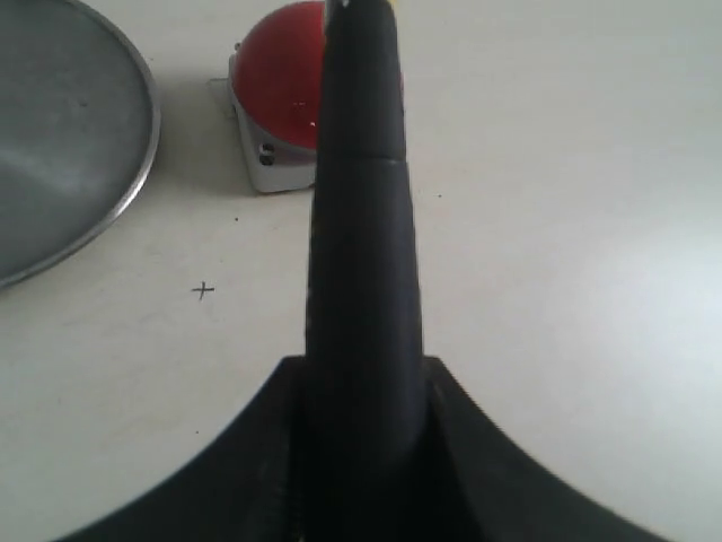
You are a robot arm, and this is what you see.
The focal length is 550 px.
What distance is the surface at (570,306) from the camera at?
A) 31.7 centimetres B) 16.2 centimetres
Answer: A)
What distance is the surface at (190,22) from the camera at?
A) 11.6 centimetres B) 6.6 centimetres C) 20.1 centimetres D) 35.1 centimetres
Answer: D)
What distance is the surface at (554,99) from the camera at?
A) 56.6 centimetres B) 40.0 centimetres
Answer: B)
What distance is the surface at (95,375) from the camera at?
A) 23.9 centimetres B) 11.9 centimetres C) 5.9 centimetres D) 47.8 centimetres
Answer: A)
What distance is the surface at (100,349) from the camera at?
A) 24.4 centimetres B) 3.1 centimetres C) 12.3 centimetres D) 6.2 centimetres
Answer: A)
